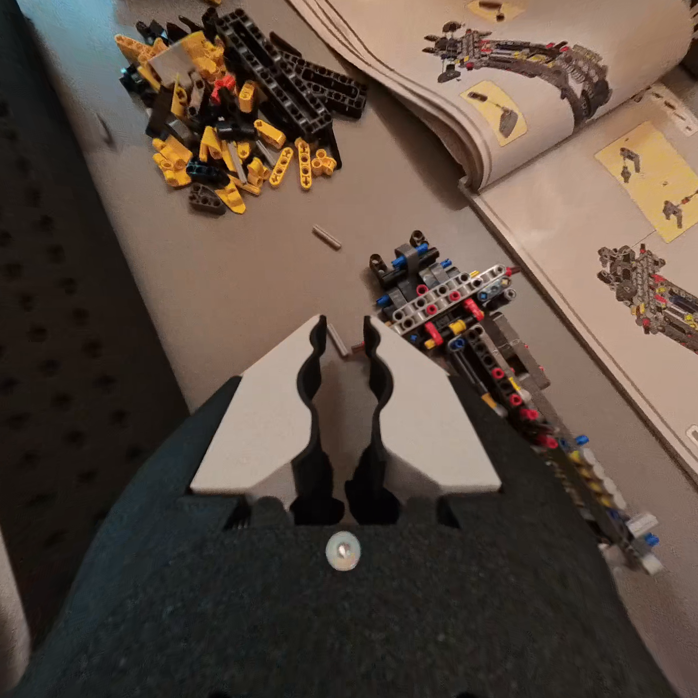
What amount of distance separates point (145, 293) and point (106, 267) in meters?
0.024

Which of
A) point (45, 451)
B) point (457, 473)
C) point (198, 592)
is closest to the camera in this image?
point (198, 592)

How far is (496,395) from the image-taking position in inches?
6.43

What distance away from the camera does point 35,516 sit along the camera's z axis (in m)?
0.147

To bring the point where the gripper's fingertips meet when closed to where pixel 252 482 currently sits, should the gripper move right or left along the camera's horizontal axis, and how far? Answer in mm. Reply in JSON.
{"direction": "left", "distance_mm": 20}

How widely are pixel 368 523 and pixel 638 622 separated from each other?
0.164m

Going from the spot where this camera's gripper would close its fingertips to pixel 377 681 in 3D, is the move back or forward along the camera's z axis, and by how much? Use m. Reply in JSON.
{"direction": "back", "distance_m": 0.115}

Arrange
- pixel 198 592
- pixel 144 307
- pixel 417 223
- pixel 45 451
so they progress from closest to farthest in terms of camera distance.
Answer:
1. pixel 198 592
2. pixel 45 451
3. pixel 144 307
4. pixel 417 223

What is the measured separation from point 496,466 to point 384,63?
287 millimetres

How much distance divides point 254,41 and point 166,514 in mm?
286

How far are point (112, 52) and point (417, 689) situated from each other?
375 millimetres

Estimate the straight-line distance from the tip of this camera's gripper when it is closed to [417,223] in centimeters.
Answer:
10.6

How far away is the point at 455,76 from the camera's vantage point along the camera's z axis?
201 mm

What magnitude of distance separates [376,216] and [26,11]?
0.314 meters

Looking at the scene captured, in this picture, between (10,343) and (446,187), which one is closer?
(10,343)

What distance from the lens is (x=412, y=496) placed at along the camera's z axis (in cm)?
6.9

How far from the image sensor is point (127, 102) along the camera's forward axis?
21.5 centimetres

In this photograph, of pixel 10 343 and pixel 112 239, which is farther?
pixel 112 239

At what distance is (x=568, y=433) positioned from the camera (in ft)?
0.575

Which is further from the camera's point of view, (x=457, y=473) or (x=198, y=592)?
(x=457, y=473)

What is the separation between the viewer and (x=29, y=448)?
0.152m

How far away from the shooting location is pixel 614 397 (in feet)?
0.629

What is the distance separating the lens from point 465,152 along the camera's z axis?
19.5 centimetres

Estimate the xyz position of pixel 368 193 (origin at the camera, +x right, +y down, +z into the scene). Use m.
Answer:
(0.014, -0.112, 0.211)

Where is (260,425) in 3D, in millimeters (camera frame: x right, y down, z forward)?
(-23, 20, 78)

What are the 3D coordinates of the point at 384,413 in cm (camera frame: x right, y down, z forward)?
(1.0, 1.8, 8.1)

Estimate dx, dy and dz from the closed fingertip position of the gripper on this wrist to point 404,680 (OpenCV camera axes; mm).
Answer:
(8, 57, -115)
